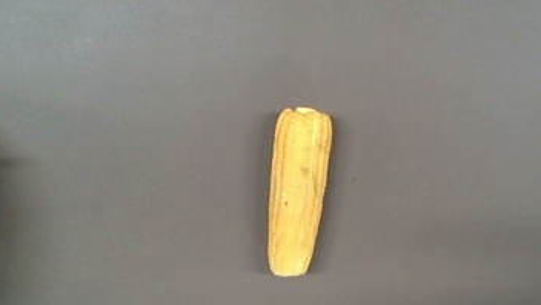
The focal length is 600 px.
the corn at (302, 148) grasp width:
0.047 m
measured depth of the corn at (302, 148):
0.523 m
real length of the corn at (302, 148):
0.154 m
